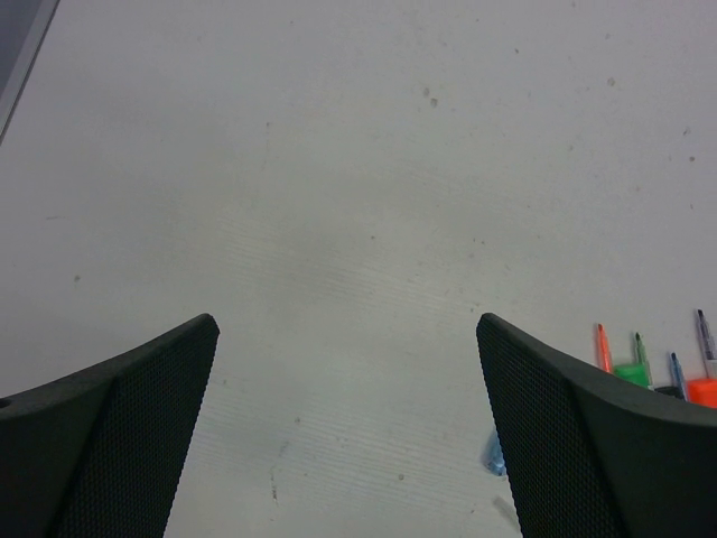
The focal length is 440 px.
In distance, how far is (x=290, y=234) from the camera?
347 mm

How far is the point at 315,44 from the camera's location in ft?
1.209

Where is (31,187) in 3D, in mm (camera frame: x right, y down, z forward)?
(-248, -63, 321)

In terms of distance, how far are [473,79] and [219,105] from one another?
22.1 cm

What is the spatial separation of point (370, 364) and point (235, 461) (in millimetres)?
123

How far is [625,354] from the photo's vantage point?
38.2cm

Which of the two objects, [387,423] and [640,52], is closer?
[387,423]

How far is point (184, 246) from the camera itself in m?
0.333

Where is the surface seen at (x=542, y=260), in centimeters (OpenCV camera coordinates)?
(15.4, -1.0, 37.9)

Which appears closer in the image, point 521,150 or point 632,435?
point 632,435

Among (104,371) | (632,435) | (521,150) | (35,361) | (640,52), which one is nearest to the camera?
(632,435)

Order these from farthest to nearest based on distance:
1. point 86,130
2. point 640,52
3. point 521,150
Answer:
point 640,52 → point 521,150 → point 86,130

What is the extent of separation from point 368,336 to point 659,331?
266 millimetres

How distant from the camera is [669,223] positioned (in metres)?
0.404

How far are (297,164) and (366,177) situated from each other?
2.27 inches

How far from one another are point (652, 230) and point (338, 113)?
305mm

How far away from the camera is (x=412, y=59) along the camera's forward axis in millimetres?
381

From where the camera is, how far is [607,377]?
0.092 metres

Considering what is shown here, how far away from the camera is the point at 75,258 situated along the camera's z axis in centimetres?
32.0

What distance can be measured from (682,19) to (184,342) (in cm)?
55.4

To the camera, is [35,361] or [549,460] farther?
[35,361]

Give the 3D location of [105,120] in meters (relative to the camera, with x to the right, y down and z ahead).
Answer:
(-0.201, -0.118, 0.335)

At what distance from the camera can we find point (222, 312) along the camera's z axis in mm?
332
